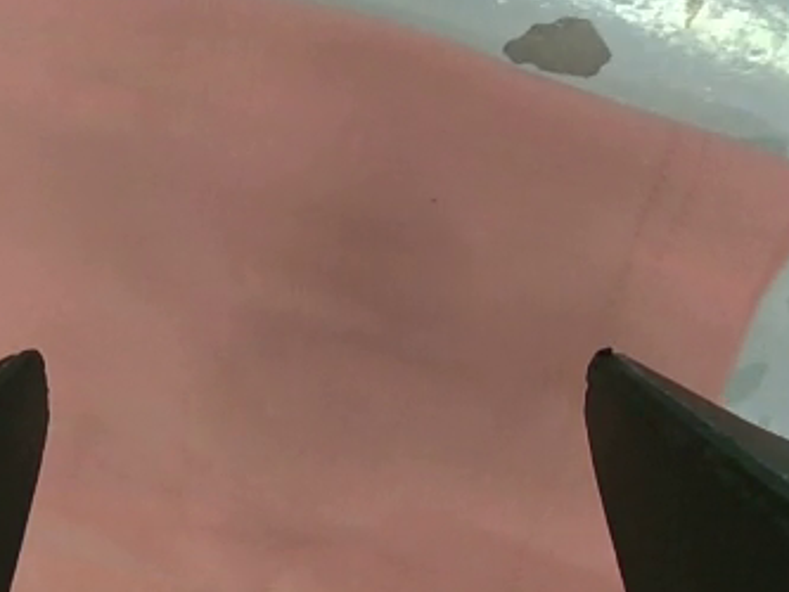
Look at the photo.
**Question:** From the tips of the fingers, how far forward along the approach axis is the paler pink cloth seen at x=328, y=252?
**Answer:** 5.3 cm

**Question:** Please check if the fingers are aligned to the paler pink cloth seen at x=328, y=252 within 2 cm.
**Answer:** nope

